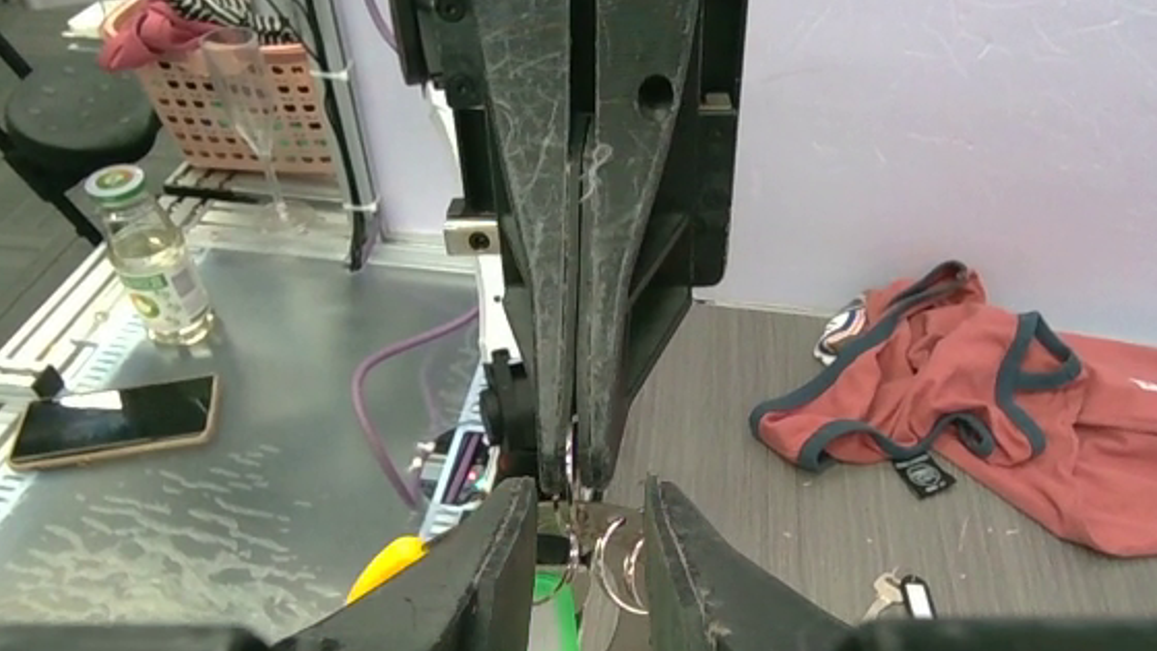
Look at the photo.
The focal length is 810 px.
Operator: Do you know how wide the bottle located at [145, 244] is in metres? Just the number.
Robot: 0.065
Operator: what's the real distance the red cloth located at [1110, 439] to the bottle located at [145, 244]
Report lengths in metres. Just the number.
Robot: 0.861
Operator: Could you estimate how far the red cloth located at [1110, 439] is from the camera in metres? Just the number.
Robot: 0.693
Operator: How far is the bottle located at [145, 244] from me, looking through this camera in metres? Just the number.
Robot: 0.716
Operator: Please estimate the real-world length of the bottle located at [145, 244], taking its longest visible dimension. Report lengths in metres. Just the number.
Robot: 0.171
